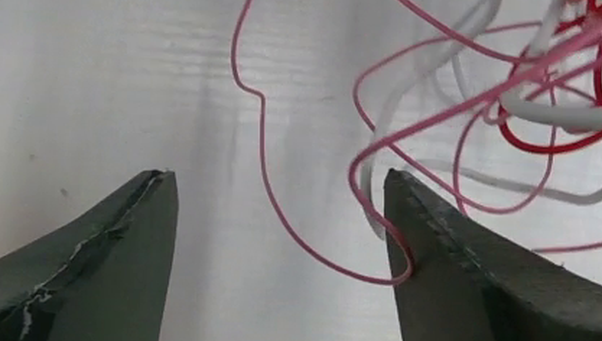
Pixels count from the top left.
Seen from the camera, the point at (249, 2) lies at a depth of 0.233 m.
In camera coordinates, the point at (355, 31) has a depth of 0.242 m.
The estimated depth of the point at (185, 100) from the camera is 0.232 m.
The range from the camera to the point at (384, 123) is 0.247 m.
Seen from the camera, the point at (370, 93) lies at a depth of 0.245 m.
The straight-line distance between the point at (188, 308) and the point at (249, 2) is 0.118 m.
The camera sees the point at (544, 171) at a depth of 0.261 m.
The distance between the lens and the point at (188, 308) is 0.239 m.
